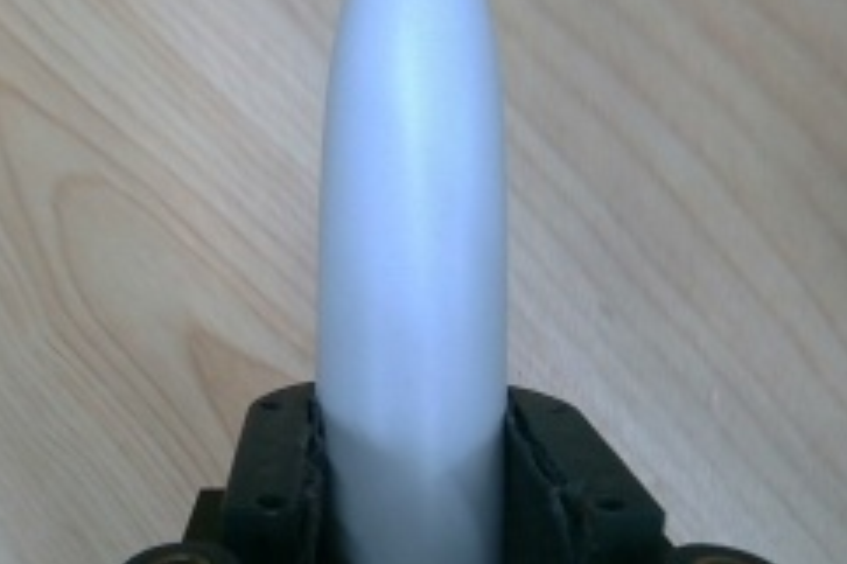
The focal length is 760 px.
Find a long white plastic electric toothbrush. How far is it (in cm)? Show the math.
Location: (411, 289)
Edges: (319, 398), (501, 400)
Size in pixels = sqrt((501 - 319)**2 + (400 - 398)**2) = 182 px
Actual size ~ 2.2 cm
Distance = focal length * actual size / size in pixels = 760 * 2.2 / 182 = 9.2 cm
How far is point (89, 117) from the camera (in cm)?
15.4
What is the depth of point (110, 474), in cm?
14.5
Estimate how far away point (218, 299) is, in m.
0.146
